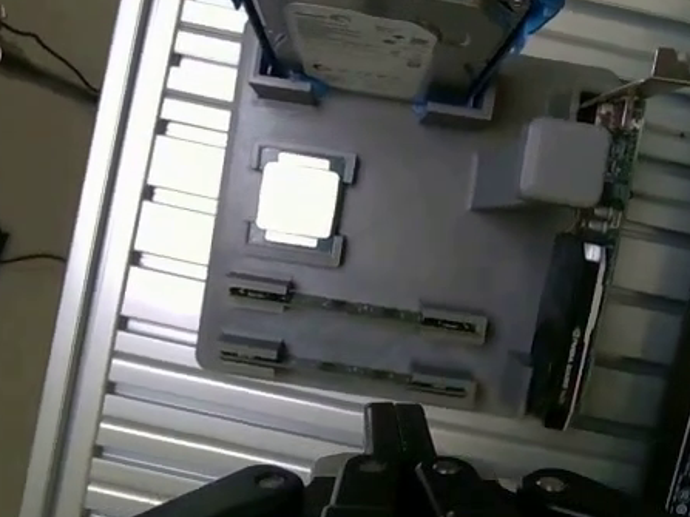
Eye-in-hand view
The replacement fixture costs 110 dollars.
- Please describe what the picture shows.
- A black gripper is positioned over a grey tray holding several computer components, set on a slatted metal surface.
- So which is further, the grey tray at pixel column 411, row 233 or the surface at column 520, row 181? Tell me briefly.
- Farther: the grey tray at pixel column 411, row 233
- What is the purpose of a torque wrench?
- A torque wrench is used to tighten a fastener to a specified torque.
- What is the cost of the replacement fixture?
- 110 dollars.
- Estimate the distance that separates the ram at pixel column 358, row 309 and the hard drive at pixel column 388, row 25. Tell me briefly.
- It comes to 167 millimetres.
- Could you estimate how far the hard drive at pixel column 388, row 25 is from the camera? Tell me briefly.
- Somewhere near 230 millimetres.
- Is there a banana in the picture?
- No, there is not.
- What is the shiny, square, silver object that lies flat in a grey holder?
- A processor chip.
